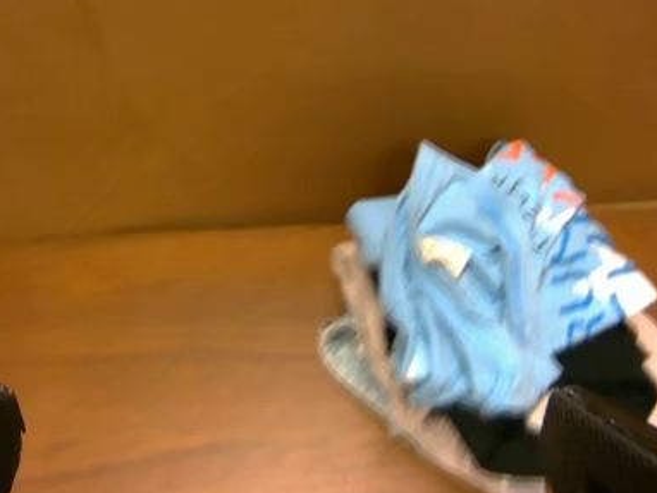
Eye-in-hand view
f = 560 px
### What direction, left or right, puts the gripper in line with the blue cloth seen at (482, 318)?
Right

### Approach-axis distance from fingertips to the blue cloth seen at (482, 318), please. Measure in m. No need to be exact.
0.27 m

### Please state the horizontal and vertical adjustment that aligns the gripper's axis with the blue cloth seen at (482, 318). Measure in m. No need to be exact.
Right: 0.15 m / down: 0.17 m

